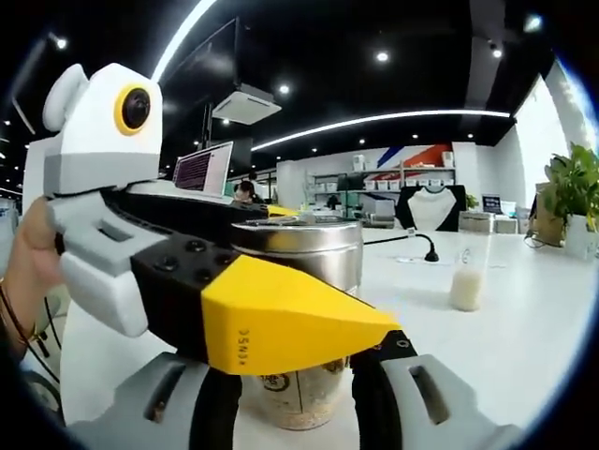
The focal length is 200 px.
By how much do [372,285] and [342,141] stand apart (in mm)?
5609

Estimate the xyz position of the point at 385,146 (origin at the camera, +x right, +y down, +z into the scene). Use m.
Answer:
(2.410, -2.112, 4.688)

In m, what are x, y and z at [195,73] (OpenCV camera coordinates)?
(-0.393, -0.589, 0.528)

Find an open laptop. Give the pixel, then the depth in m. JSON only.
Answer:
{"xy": [198, 170], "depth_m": 0.684}

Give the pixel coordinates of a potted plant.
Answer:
(569, 202)

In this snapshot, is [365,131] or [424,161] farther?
[365,131]

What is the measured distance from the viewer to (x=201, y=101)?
0.531 m

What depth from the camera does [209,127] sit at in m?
0.714

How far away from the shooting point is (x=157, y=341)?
5.53 inches

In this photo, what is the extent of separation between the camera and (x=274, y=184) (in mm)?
5793

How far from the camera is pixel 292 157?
5739 millimetres

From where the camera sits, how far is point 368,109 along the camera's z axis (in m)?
3.417

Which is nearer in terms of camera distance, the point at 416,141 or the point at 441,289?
the point at 441,289

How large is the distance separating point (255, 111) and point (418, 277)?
343.7 cm

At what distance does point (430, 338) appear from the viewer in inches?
5.45

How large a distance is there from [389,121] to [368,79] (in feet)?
6.195

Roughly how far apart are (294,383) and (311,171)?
230.84 inches

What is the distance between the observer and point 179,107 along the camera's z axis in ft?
2.005

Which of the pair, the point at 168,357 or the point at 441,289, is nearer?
the point at 168,357
